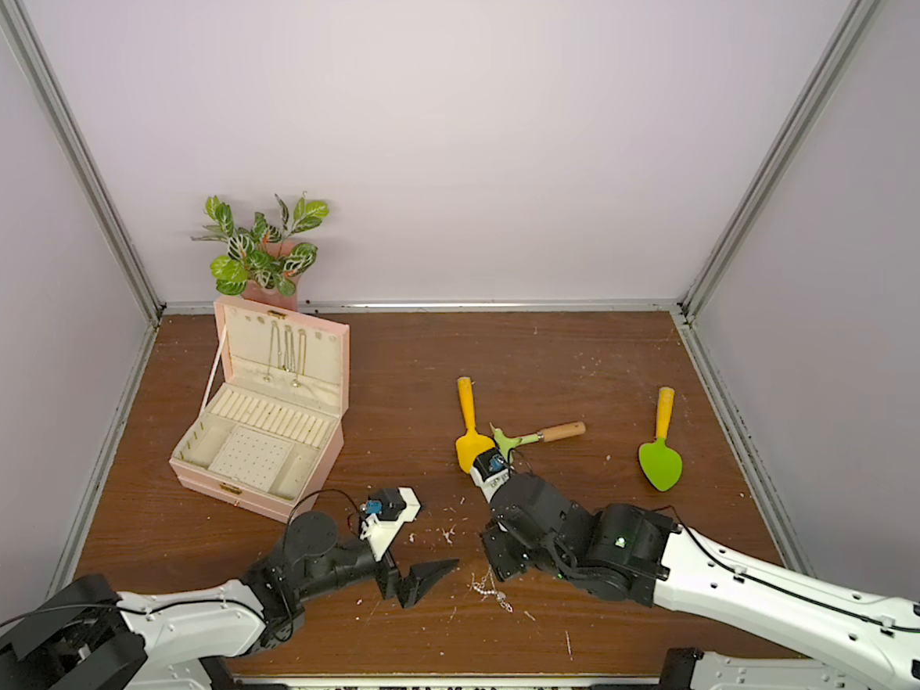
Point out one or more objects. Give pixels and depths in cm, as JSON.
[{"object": "potted plant pink vase", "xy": [262, 264], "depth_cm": 90.6}]
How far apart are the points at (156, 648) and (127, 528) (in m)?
0.506
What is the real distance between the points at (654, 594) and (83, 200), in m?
1.064
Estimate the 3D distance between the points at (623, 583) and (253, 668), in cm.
54.4
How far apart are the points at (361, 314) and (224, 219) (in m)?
0.374
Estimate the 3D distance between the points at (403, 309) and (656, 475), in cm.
59.0
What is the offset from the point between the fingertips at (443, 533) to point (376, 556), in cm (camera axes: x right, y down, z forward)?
-8.9, 1.1, -5.9
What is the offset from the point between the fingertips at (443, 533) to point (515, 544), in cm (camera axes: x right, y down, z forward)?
7.3, -1.8, -10.3
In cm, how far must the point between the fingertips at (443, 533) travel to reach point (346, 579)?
14.8
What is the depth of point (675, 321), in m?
1.231
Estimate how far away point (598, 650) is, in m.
0.803
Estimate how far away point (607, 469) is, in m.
0.988
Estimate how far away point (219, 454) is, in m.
0.929
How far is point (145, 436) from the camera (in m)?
1.051
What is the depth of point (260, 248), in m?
1.017
